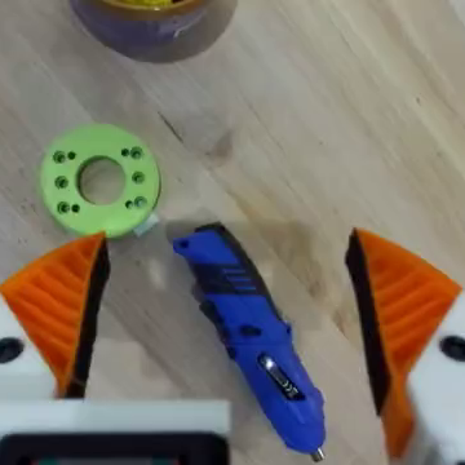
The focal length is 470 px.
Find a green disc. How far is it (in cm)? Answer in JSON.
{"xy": [94, 141], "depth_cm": 36.0}
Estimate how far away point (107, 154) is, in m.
0.361
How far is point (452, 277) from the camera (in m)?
0.442
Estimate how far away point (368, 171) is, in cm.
42.4
